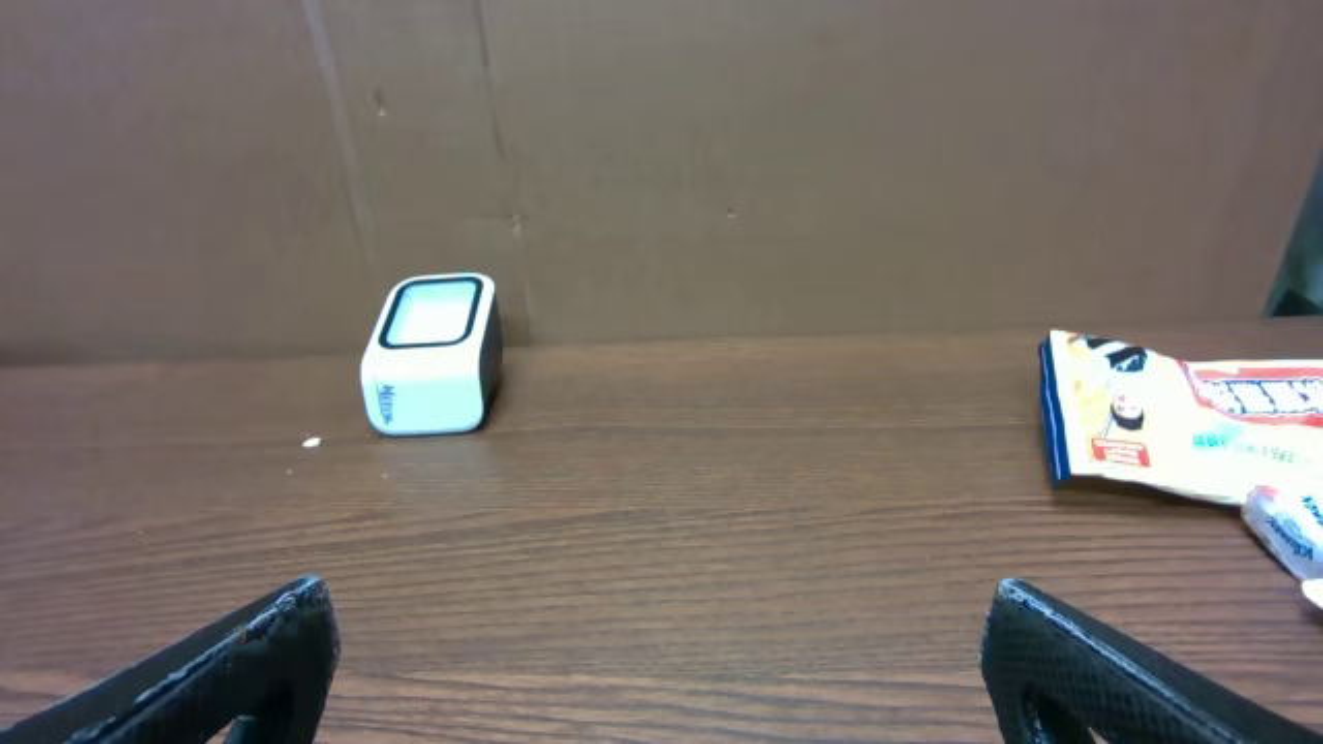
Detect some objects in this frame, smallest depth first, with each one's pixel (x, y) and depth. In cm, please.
small white plastic packet: [1288, 523], 32.6 cm
white box: [433, 358], 49.4 cm

